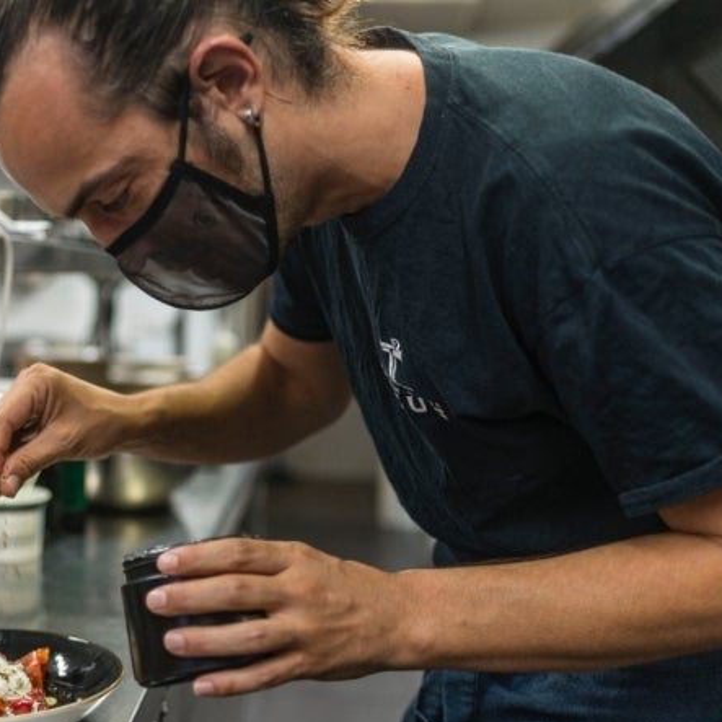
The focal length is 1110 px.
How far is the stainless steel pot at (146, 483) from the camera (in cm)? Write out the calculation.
Edges: (88, 462), (183, 481)
True size ≈ 18.4 cm
Apparent size = √((183 − 88)² + (481 − 462)²) = 97 px
Distance = focal length × true size ÷ apparent size = 1110 × 18.4 ÷ 97 = 210.6 cm
